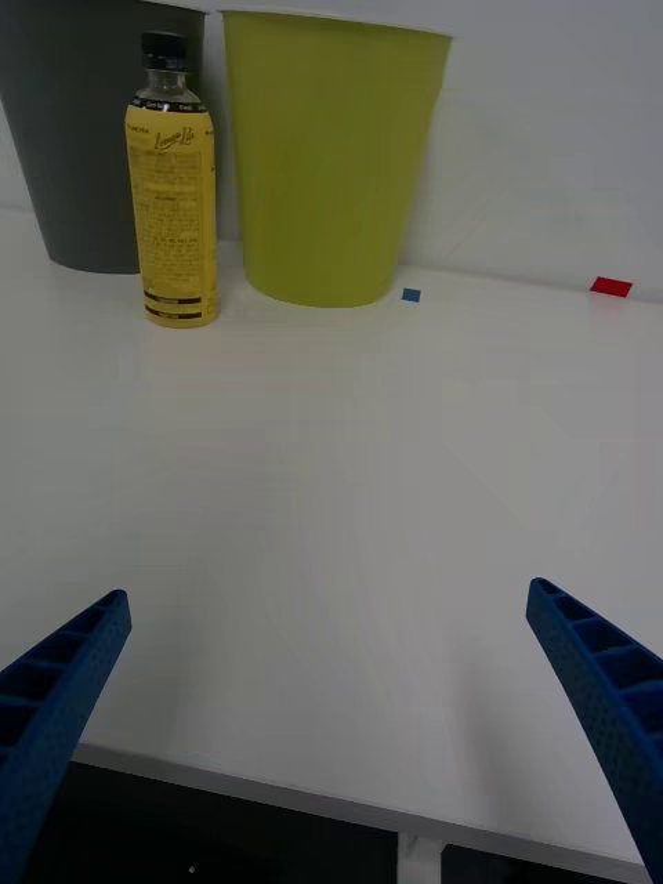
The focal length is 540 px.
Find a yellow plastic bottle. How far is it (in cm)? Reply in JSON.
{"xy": [171, 202], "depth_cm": 40.4}
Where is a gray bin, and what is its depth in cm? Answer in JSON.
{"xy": [83, 140], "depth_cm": 47.3}
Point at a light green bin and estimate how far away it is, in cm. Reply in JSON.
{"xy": [328, 151], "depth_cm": 44.3}
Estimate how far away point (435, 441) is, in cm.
36.5
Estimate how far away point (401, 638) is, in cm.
23.7
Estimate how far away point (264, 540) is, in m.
0.276
